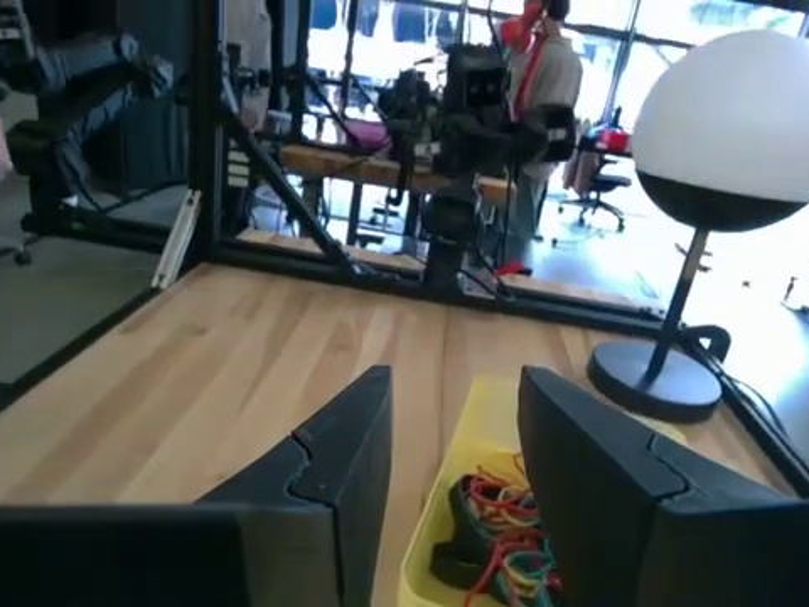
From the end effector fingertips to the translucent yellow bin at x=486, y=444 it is 430 millimeters.
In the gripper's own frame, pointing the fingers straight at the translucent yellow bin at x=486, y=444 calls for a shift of 58 millimeters to the right and 254 millimeters down.
